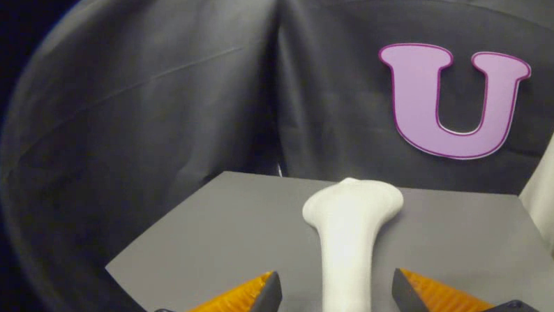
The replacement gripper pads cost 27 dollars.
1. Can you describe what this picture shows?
A smooth white object with a wide, rounded end is between two orange and black gripper fingers over a grey surface, with a purple letter U against a dark backdrop.
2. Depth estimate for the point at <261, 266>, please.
18.7 centimeters
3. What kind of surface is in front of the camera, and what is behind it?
There is a flat grey surface with dark, creased material behind it.
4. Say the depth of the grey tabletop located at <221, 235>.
24.4 centimeters
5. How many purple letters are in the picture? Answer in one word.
One
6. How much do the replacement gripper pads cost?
They cost 27 dollars.
